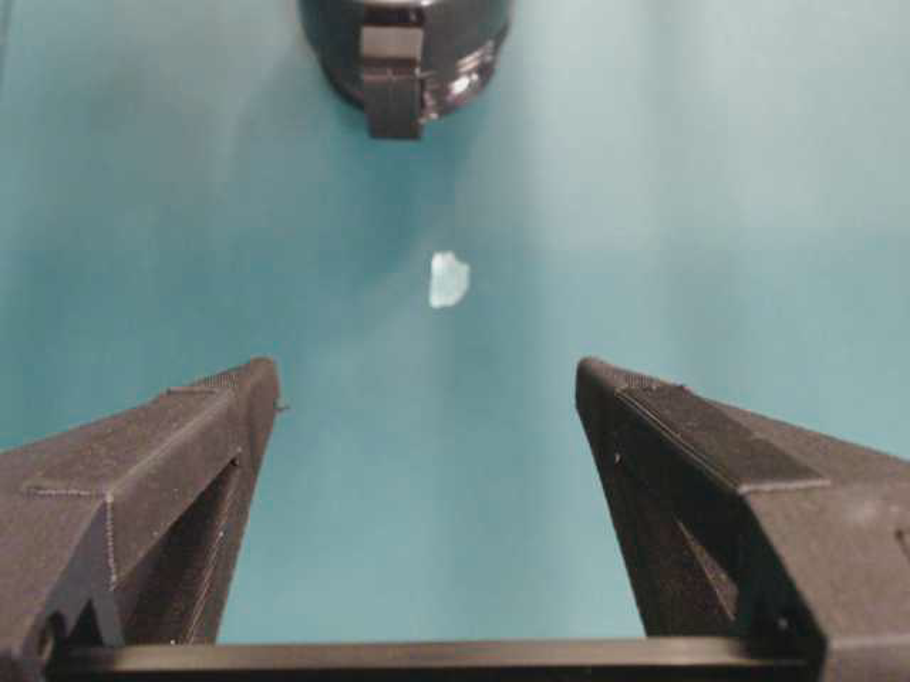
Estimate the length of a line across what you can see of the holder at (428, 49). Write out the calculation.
Actual size ≈ 5.6 cm
Opposite edges: (323, 70), (492, 70)
Size in the image = 492 - 323 = 169 px
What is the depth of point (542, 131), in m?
0.305
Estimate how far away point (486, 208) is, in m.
0.297
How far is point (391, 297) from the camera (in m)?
0.288
